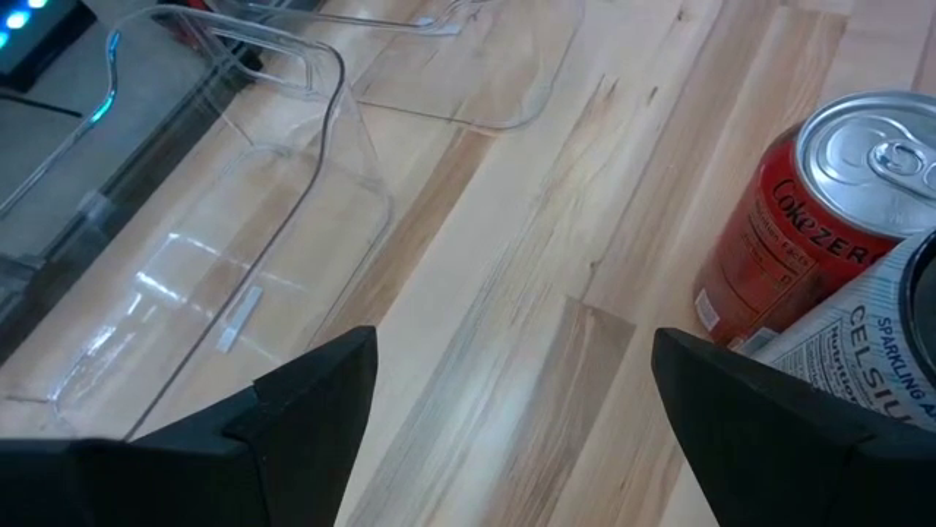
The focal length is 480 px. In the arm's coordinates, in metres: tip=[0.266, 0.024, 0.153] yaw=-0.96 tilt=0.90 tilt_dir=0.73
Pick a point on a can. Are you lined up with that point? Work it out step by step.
Can: pixel (840, 195)
Spot straight below the gripper: (538, 458)
Offset right in the picture ≈ 0.097 m
Offset up in the picture ≈ 0.049 m
Picture right, in the arm's axes = (cos(yaw), sin(yaw)) = (cos(-0.96), sin(-0.96)) = (0.574, -0.819)
Picture up, in the arm's axes = (-sin(yaw), cos(yaw)) = (0.819, 0.574)
Move = offset right · picture right + offset up · picture up = 0.097 · (0.574, -0.819) + 0.049 · (0.819, 0.574) = (0.096, -0.051) m
Goal = tip + move = (0.266, 0.024) + (0.096, -0.051) = (0.362, -0.027) m
Length of the move = √(0.096² + (-0.051)²) = 0.109 m
Lined up (within 0.02 m)? 0.109 ≥ 0.02, so no
